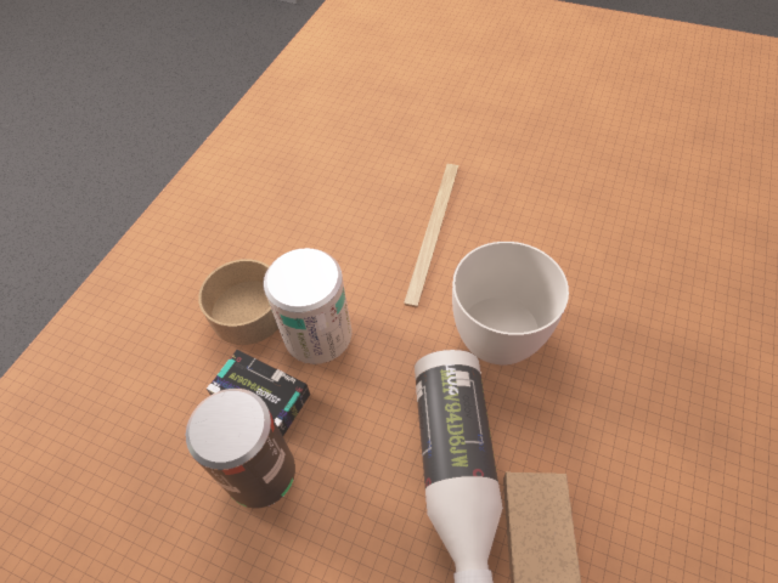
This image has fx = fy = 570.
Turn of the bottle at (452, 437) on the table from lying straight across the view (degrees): 87
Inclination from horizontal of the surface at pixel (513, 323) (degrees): 0
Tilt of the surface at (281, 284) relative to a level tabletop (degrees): 0
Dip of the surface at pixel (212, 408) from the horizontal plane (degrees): 0
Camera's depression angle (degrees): 55
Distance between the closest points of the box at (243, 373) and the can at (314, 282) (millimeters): 26
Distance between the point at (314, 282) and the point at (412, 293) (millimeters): 151
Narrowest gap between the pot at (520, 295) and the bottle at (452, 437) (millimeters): 12
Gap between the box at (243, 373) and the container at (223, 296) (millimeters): 19
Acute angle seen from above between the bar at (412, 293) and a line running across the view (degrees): 75
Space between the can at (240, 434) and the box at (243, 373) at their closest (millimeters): 6
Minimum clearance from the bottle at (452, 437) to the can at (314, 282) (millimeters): 82
